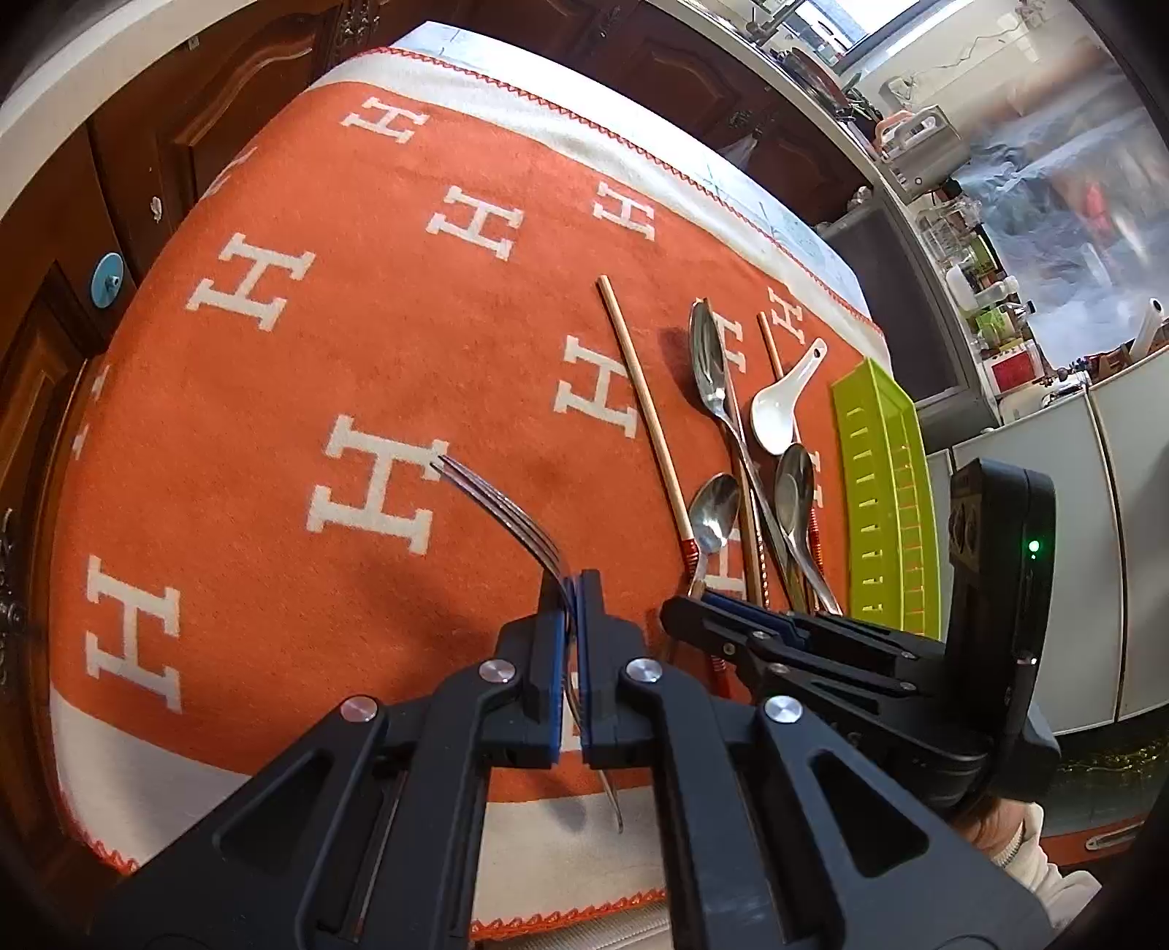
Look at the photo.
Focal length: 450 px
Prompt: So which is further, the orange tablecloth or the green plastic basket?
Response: green plastic basket

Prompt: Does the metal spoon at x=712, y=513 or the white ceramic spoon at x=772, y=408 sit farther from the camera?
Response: white ceramic spoon

